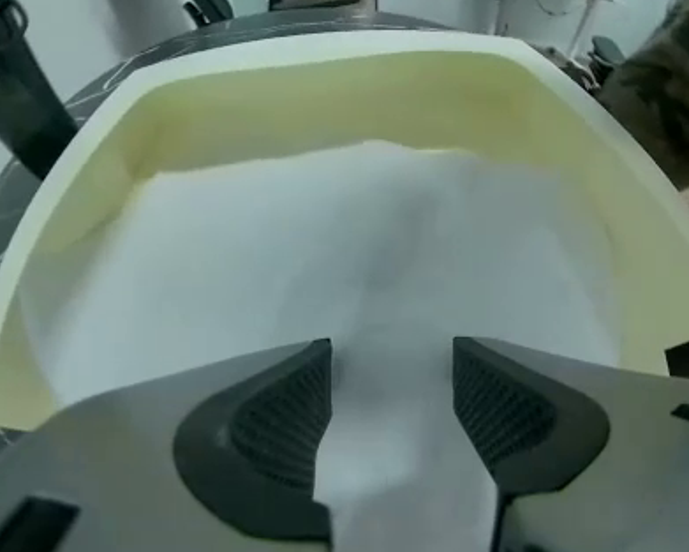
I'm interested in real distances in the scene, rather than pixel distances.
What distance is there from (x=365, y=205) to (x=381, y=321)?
5.5 cm

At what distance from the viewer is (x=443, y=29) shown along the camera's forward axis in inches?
10.10

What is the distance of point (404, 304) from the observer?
4.54 inches

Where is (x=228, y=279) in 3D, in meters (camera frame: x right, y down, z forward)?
(-0.062, 0.003, 0.141)

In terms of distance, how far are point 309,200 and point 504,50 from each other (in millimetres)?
176

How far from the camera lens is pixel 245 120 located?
156 mm

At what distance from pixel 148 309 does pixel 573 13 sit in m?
2.65

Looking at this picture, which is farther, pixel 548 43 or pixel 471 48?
pixel 548 43

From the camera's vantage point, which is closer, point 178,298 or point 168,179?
point 178,298

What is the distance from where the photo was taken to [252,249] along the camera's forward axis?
0.478ft

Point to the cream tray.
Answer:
(607, 184)

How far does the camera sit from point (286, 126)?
159 mm

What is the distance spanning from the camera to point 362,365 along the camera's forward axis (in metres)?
0.11

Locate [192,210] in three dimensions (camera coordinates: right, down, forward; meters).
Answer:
(-0.097, -0.038, 0.157)

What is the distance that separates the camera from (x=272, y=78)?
13.4 centimetres

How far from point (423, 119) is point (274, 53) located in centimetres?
11.0

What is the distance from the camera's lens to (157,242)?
152mm

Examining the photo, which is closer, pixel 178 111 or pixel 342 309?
pixel 342 309
